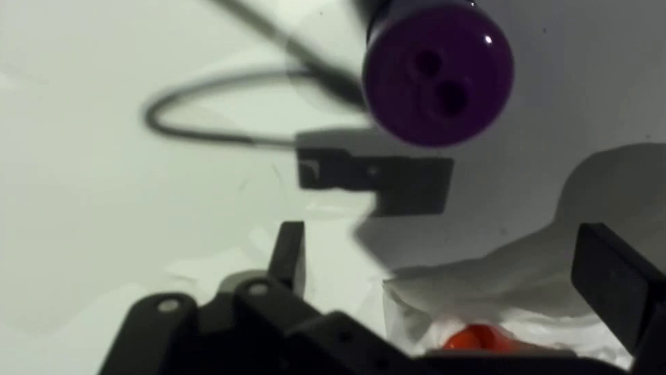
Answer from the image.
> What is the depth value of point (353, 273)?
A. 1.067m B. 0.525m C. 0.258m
C
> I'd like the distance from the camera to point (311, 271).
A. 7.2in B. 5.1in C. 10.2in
C
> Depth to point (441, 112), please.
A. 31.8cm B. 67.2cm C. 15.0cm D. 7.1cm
C
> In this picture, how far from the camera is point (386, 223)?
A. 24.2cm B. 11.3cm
A
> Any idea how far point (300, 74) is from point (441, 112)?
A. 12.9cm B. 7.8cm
B
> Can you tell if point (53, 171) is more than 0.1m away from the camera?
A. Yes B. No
A
